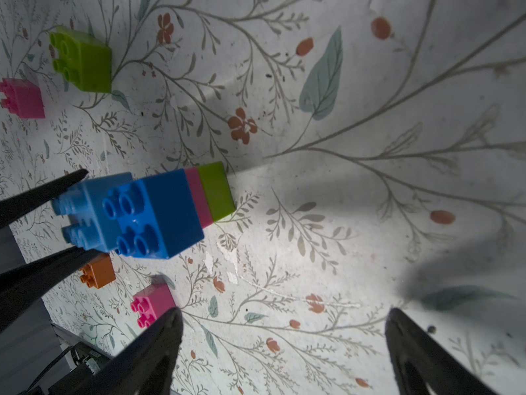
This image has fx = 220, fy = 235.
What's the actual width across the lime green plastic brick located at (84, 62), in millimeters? Best guess: 43 mm.
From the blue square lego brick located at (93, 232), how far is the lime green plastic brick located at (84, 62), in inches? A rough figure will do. My estimate is 5 in.
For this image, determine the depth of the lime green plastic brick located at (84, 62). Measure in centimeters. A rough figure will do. I'd say 16 cm.
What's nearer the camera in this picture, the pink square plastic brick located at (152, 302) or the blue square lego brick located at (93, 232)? That would be the blue square lego brick.
